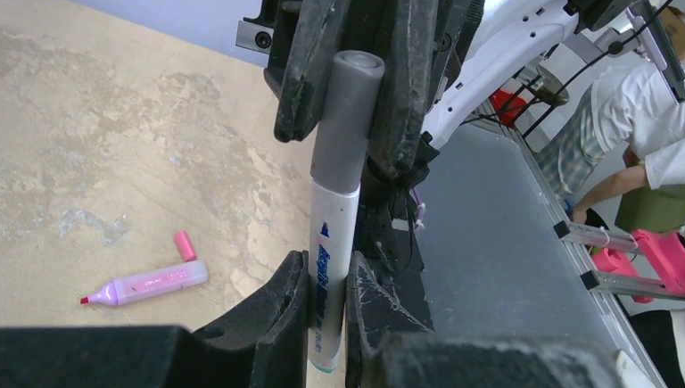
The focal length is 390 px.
How much more distant than the surface at [65, 147] is the surface at [469, 135]? Answer in m. Number only.
0.476
How much depth separates the dark grey cap located at [345, 119] from the surface at [483, 112]? Answer in m. Number only.
0.910
Let me know the depth of the surface at [301, 54]. Answer in m. Number only.
0.073
How much distance separates the camera from the white pen located at [330, 270]? Answer in m. Number only.
0.113
How far is the surface at [506, 65] from where the picture was taken? Answer in m. Number only.
0.397
i need the depth for the surface at [332, 276]
Answer in m. Number only.
0.114
